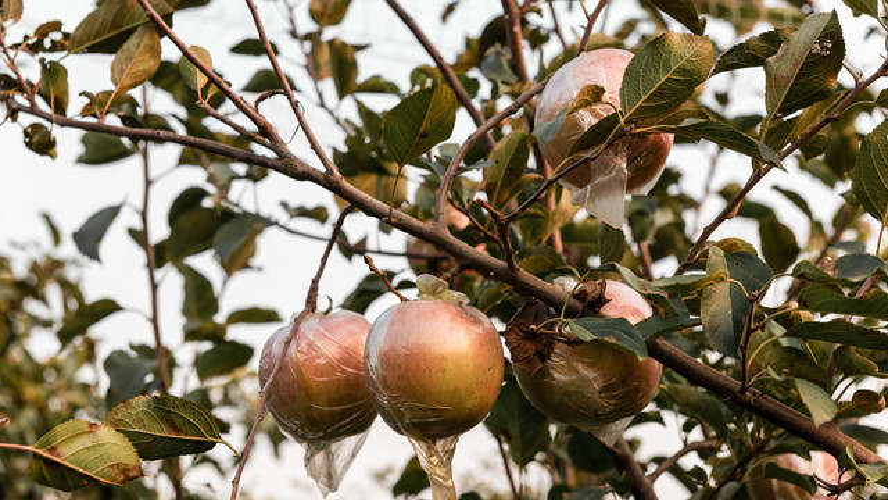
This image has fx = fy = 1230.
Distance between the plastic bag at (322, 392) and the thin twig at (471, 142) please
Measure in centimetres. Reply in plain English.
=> The estimated distance from the thin twig at (471, 142) to the plastic bag at (322, 392) is 18.4 cm.
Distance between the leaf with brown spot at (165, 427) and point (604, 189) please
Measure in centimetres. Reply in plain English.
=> The estimated distance from point (604, 189) to the leaf with brown spot at (165, 427) is 29.9 cm.
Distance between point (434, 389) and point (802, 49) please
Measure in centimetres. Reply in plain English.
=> The estimated distance from point (802, 49) to point (434, 389) is 28.6 cm.
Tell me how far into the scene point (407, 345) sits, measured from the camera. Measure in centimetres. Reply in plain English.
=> Relative to the camera, point (407, 345) sits at a depth of 70.8 cm.
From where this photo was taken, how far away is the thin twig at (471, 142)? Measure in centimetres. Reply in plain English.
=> The depth of the thin twig at (471, 142) is 78.0 cm.
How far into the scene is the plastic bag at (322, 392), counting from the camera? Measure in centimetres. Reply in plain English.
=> From the lens, the plastic bag at (322, 392) is about 77.7 cm away.
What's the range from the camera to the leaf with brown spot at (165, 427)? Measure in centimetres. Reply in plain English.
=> From the viewpoint of this photo, the leaf with brown spot at (165, 427) is 72.0 cm away.
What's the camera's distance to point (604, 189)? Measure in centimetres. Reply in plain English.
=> From the lens, point (604, 189) is about 75.5 cm away.
